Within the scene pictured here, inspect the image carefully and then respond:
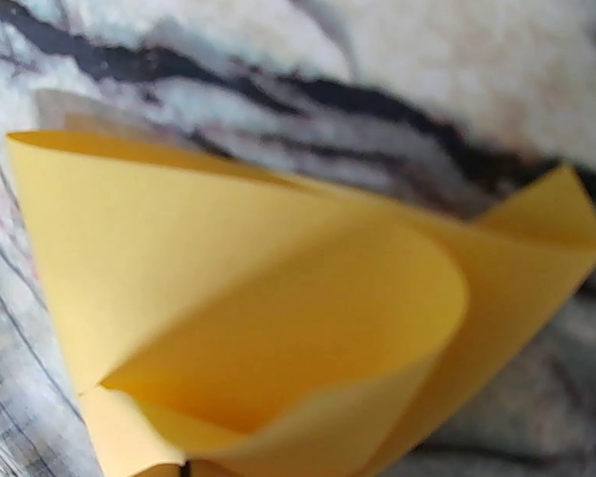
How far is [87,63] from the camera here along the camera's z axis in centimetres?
6.8

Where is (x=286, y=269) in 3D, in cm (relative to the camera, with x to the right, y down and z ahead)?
(-0.1, 0.4, 6.3)

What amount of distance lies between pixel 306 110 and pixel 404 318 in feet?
0.082

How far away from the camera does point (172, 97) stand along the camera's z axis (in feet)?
0.201

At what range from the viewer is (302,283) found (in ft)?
0.207

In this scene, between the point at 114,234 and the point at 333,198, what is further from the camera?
the point at 114,234

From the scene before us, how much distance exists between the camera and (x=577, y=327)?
0.044 m

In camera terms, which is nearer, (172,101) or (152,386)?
(172,101)

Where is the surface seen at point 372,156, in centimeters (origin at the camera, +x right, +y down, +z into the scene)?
(0.7, -0.8, 5.0)

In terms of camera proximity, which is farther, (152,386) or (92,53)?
(152,386)

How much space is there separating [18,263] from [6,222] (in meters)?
0.011

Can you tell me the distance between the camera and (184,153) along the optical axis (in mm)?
64

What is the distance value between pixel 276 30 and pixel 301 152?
13 mm

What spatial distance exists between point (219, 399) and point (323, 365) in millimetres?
24

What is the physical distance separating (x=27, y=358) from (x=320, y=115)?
0.121 meters

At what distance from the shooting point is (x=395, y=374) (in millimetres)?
60

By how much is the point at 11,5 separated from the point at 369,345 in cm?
7.9

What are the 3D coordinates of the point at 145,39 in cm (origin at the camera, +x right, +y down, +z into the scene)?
(-1.9, -2.5, 6.0)

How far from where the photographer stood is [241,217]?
64mm

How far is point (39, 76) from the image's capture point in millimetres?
75

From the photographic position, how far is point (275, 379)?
0.073m
